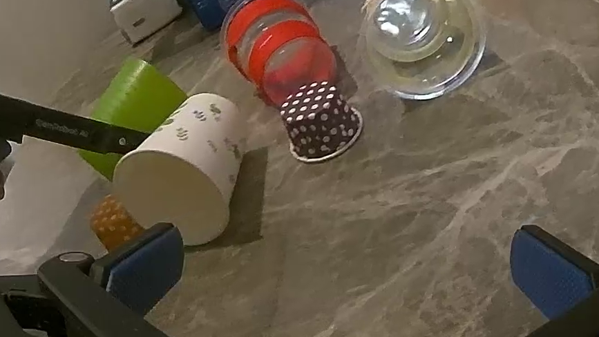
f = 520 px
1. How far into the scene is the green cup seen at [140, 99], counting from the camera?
Roughly 35.0 cm.
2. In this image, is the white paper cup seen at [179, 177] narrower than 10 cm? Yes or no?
yes
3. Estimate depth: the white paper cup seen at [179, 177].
27.6 cm.
